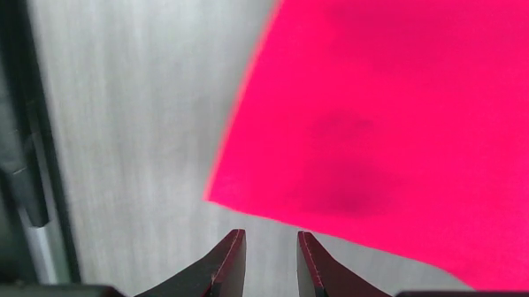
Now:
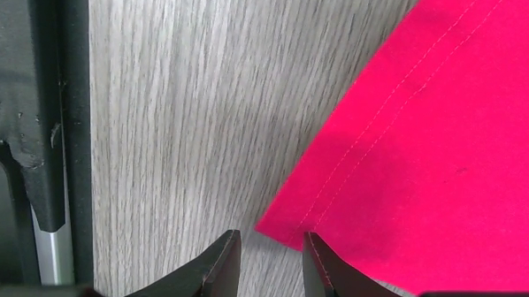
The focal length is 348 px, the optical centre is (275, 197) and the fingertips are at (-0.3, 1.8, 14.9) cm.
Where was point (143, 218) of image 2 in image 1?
[113, 204]
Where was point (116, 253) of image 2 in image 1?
[96, 239]
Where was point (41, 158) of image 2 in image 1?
[21, 163]
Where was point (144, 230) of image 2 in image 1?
[116, 214]
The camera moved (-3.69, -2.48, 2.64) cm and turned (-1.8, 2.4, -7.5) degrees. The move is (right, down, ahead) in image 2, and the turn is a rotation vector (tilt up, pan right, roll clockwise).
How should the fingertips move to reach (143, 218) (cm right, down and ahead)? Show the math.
Match in image 1: (113, 204)
Lens distortion: small
Without the rotation = (113, 204) rotated by (1.8, -2.4, 7.5) degrees = (96, 170)
Parallax in y = 170 - 218 = -48 px
Pixels from centre = 170 - 197 = -27 px
Depth = (focal length * move down - pixels from centre * move ahead) / parallax = (348 * (-2.48) - (-27) * 2.64) / (-48) = (-863.04 - (-71.28)) / (-48) = -791.76 / (-48) = 16.5 cm
Right of the camera = (x - centre x) * depth / focal length = (143 - 275) * 16.5 / 348 = -6.3 cm
Down from the camera = (y - centre y) * depth / focal length = (218 - 197) * 16.5 / 348 = 1.0 cm
From the fingertips = (right, down, depth) - fingertips = (-6.3, 1.0, 16.5) - (-0.3, 1.8, 14.9) = (-6.0, -0.8, 1.6) cm
Between the fingers? no
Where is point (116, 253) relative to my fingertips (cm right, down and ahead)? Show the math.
Match in image 1: (96, 239)
Lens distortion: small
Without the rotation = (96, 239) rotated by (1.8, -2.4, 7.5) degrees = (74, 204)
Parallax in y = 204 - 253 = -49 px
Pixels from centre = 204 - 197 = 7 px
Depth = (focal length * move down - pixels from centre * move ahead) / parallax = (348 * (-2.48) - 7 * 2.64) / (-49) = (-863.04 - 18.48) / (-49) = -881.52 / (-49) = 18.0 cm
Right of the camera = (x - centre x) * depth / focal length = (116 - 275) * 18.0 / 348 = -8.2 cm
Down from the camera = (y - centre y) * depth / focal length = (253 - 197) * 18.0 / 348 = 2.9 cm
From the fingertips = (right, down, depth) - fingertips = (-8.2, 2.9, 18.0) - (-0.3, 1.8, 14.9) = (-7.9, 1.1, 3.1) cm
Between the fingers? no
